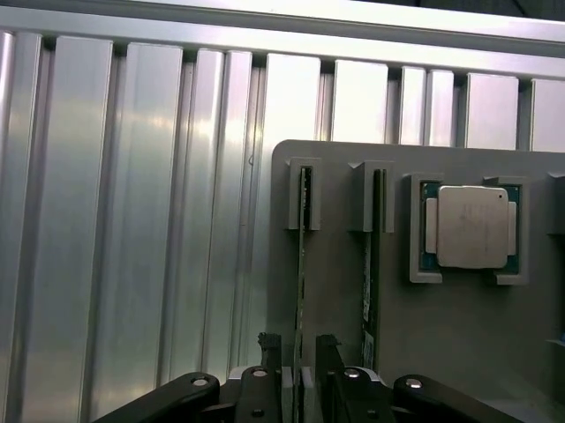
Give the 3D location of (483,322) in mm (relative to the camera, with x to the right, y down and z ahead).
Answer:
(112, 60, 192)

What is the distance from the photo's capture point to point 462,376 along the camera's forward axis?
191mm

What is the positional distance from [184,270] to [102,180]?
0.068 meters

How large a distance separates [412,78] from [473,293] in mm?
128

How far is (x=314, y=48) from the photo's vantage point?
0.201m

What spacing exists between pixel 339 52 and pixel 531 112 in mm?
121

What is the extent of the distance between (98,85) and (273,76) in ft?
0.325

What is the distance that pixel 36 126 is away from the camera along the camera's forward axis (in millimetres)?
192

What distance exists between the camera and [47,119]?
19.3cm

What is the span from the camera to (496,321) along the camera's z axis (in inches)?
7.57

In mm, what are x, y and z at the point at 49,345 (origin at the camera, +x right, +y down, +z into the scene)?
(-127, 71, 188)

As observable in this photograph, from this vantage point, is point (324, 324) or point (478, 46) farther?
point (478, 46)

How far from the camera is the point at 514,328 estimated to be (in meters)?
0.193

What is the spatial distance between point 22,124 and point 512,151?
10.93 inches

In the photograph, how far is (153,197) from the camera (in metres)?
0.194

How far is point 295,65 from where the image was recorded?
0.657 feet

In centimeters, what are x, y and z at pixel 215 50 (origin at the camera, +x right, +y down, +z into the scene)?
(-3.8, -9.5, 19.9)

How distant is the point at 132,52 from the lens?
19.6 centimetres

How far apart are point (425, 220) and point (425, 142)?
5.1 centimetres
